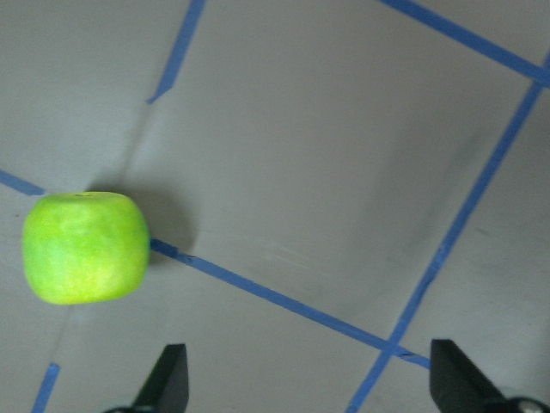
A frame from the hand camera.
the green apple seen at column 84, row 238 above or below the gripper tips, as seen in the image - above
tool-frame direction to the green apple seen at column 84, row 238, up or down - up
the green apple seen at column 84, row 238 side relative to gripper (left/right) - left
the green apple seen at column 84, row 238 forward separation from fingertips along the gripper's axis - 9.1 cm
